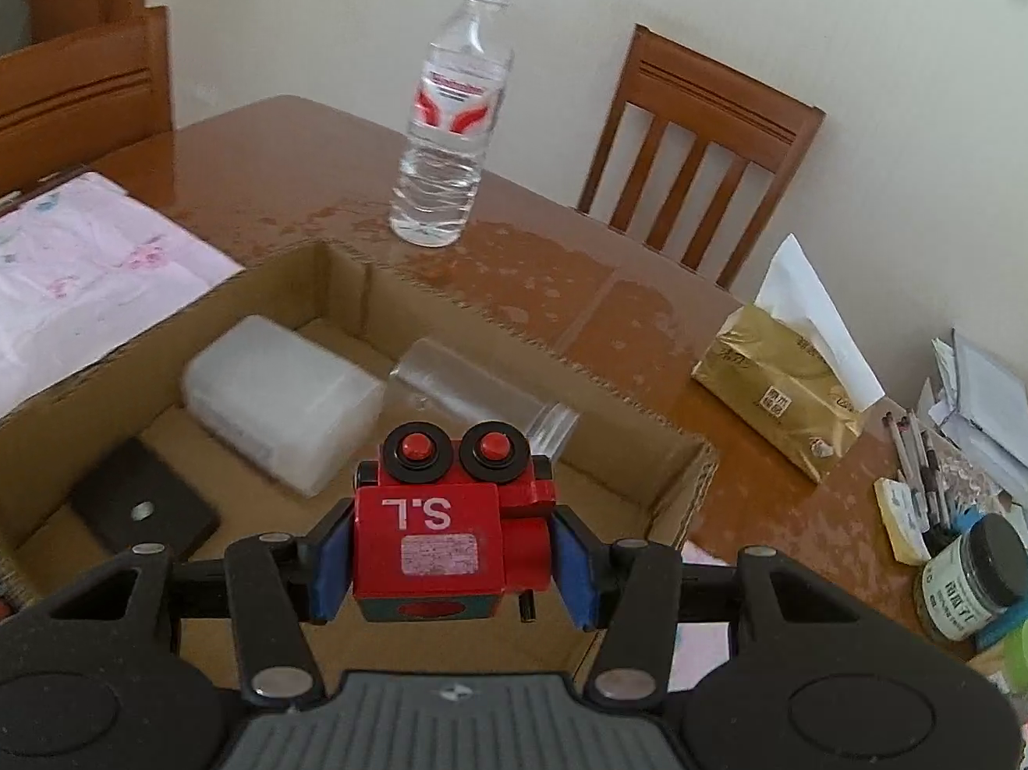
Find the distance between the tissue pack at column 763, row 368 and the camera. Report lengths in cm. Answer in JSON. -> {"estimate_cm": 36.6}
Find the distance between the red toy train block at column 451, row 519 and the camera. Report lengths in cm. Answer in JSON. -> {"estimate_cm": 12.6}
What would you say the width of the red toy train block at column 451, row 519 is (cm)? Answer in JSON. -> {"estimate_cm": 4.4}
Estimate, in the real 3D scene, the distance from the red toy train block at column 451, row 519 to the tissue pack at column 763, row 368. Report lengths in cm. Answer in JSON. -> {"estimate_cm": 32.6}
